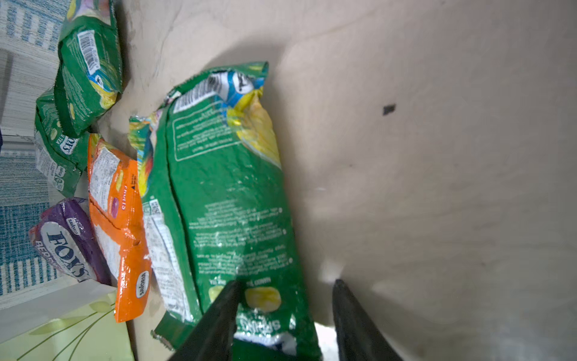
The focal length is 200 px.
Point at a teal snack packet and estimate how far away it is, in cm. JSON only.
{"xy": [61, 151], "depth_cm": 29.1}
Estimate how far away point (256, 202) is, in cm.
9.5
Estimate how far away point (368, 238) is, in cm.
9.0
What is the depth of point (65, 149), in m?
0.290
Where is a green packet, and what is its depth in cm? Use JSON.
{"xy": [89, 75], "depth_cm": 20.3}
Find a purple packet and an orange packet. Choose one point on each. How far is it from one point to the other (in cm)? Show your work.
Purple packet: pixel (63, 239), depth: about 25.7 cm
Orange packet: pixel (113, 171), depth: about 18.8 cm
Offset across the image: about 14.5 cm
Depth offset = 25.7 - 18.8 = 6.9 cm
Straight-line distance = sqrt(offset across the image^2 + depth offset^2) = sqrt(14.5^2 + 6.9^2) = 16.1 cm
